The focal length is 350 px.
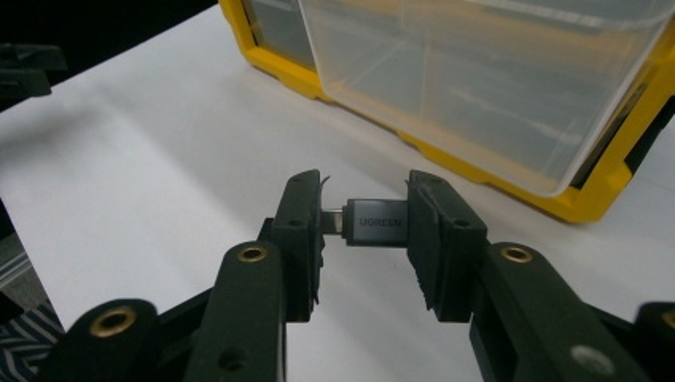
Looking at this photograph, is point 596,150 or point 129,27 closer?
point 596,150

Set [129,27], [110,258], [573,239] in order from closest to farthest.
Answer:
[573,239] → [110,258] → [129,27]

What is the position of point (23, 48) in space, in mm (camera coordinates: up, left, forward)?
(143, 315, 345)

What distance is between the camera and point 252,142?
0.336 meters

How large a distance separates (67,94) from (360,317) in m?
0.480

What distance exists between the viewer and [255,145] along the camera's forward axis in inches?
13.14

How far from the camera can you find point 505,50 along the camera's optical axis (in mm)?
183

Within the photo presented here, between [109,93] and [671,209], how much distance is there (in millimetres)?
570

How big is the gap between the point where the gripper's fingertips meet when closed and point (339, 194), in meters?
0.168

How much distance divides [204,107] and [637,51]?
367 mm

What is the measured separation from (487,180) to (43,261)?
0.356 meters

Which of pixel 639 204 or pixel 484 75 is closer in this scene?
pixel 484 75

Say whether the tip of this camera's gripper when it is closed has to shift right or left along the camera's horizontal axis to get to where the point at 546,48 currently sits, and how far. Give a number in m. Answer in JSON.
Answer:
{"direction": "right", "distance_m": 0.094}

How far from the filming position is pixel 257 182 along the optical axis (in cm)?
30.2

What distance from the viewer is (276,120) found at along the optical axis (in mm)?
354

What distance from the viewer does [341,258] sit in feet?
0.801

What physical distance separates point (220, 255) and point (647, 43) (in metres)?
0.269

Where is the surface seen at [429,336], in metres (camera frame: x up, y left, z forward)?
(-0.086, -0.054, 0.203)

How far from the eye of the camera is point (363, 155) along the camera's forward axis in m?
0.305

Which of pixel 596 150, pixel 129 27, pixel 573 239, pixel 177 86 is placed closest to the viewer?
pixel 596 150

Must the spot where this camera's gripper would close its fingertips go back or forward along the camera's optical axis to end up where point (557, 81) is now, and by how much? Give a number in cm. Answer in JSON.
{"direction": "forward", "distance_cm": 6.2}

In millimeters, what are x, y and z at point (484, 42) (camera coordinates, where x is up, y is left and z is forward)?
(82, -81, 189)

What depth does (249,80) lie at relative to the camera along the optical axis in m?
0.410

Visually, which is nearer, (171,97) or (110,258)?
(110,258)

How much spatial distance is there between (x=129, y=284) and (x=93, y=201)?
0.110 meters

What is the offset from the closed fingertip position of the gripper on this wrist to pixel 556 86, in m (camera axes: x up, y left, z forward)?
(0.060, -0.104, 0.064)

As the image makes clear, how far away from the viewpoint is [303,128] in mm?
340
